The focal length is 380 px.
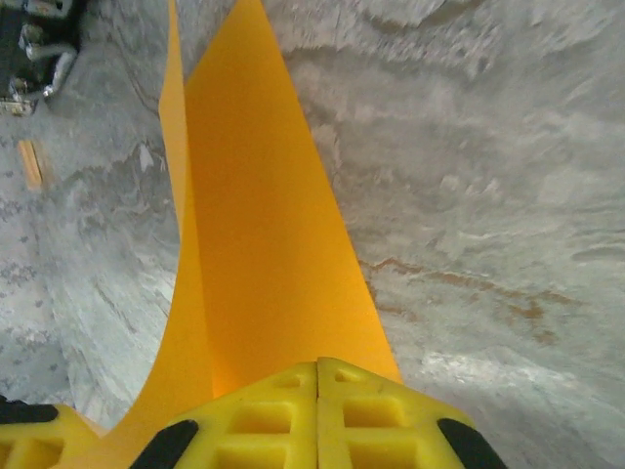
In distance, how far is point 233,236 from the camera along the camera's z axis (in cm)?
17.9

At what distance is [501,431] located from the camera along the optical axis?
10.9 centimetres

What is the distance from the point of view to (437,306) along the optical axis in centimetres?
11.7

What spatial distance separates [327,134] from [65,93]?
0.347 meters

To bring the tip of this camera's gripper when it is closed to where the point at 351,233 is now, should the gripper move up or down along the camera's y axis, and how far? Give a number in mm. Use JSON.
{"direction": "up", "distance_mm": 36}

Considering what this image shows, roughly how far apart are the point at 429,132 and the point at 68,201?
0.446 metres

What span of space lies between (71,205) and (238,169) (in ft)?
1.130

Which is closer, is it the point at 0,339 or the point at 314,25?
the point at 314,25

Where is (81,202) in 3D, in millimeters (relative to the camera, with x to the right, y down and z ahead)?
(-241, -33, 392)

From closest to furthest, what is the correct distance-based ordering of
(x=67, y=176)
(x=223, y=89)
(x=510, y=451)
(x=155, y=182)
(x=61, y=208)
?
1. (x=510, y=451)
2. (x=223, y=89)
3. (x=155, y=182)
4. (x=67, y=176)
5. (x=61, y=208)

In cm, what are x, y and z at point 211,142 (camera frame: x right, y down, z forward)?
(-4.8, -4.4, 18.0)

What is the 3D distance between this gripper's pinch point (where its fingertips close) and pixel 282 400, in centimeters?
2.4

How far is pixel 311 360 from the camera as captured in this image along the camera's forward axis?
0.519 feet

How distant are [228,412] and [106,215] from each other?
322 millimetres

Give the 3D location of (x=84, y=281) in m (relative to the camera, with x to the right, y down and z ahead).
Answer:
(-0.267, 0.055, 0.440)

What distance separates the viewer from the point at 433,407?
67 millimetres

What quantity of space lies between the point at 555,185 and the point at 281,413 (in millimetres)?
79

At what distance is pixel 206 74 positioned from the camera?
0.592 ft

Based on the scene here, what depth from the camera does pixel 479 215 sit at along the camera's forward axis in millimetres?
103

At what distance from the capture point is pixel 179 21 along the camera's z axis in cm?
19.4

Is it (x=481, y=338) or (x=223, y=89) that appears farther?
(x=223, y=89)

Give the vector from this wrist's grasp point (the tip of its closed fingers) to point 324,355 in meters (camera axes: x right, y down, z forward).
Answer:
(0.003, 0.013, 0.059)

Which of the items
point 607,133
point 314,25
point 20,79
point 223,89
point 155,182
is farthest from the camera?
point 20,79

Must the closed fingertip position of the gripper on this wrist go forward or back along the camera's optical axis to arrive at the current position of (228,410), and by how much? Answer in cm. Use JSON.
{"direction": "back", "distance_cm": 2.6}

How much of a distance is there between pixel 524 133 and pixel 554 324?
0.048 metres

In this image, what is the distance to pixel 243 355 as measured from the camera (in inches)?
7.42

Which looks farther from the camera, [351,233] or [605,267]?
[351,233]
